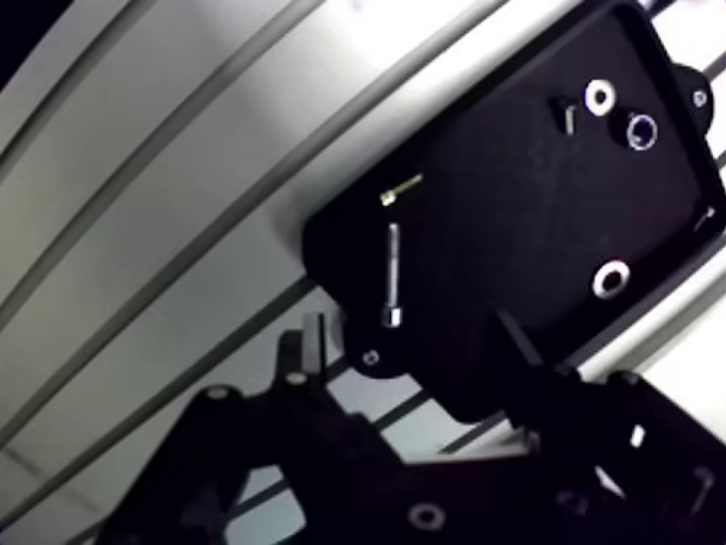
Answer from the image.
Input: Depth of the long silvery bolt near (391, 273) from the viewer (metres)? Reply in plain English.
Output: The range from the camera to the long silvery bolt near (391, 273) is 0.260 m.
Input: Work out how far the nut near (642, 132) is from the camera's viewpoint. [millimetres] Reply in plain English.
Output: The nut near (642, 132) has a depth from the camera of 243 mm.
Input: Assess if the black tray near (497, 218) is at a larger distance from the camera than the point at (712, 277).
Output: no
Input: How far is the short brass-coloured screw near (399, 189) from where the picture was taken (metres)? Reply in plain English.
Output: Looking through the camera, the short brass-coloured screw near (399, 189) is about 0.245 m away.
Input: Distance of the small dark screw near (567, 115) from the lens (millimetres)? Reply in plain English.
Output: The small dark screw near (567, 115) sits 238 mm from the camera.
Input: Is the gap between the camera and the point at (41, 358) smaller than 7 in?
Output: no
